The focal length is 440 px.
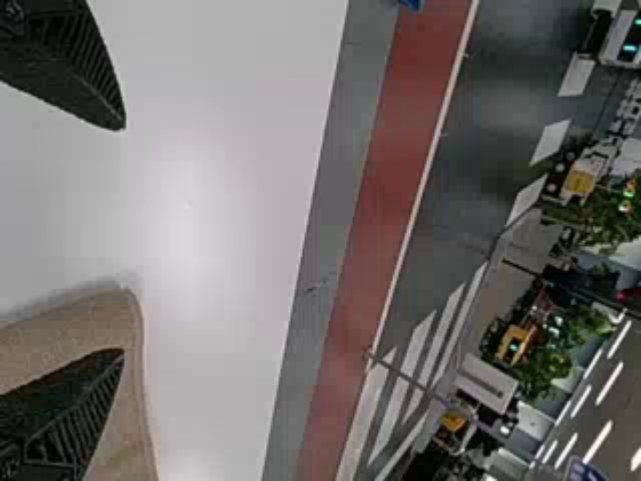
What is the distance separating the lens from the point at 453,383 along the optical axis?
7.717m

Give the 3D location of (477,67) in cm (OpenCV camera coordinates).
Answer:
(110.1, -122.0, 309.9)

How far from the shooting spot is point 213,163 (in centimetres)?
38.0

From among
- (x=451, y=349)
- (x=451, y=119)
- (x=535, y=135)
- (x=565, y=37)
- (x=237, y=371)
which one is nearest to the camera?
(x=237, y=371)

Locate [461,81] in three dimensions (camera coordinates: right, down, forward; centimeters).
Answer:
(94.5, -107.3, 296.3)

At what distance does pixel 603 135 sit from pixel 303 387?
37.207 ft

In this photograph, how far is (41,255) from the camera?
28.9 centimetres

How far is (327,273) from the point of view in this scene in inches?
98.93

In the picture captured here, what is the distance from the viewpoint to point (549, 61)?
4711 millimetres

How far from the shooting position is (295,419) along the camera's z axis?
3059 mm

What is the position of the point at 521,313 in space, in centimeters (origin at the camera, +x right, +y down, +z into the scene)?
(463.5, 169.5, 1027.5)

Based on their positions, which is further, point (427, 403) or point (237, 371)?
point (427, 403)

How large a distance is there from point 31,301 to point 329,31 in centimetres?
35.5

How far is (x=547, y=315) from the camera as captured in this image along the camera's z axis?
1018.7cm

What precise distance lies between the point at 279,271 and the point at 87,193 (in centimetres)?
26.9

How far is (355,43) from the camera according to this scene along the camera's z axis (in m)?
1.832

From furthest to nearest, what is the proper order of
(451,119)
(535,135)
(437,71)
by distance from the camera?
(535,135) > (451,119) > (437,71)

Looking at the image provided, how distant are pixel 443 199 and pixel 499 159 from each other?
1.370m

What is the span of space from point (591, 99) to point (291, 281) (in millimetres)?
9496

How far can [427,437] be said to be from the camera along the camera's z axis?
8.428 meters

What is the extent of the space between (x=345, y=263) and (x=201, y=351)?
2.186 metres

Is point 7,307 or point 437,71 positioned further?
point 437,71

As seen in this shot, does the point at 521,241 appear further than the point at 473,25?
Yes
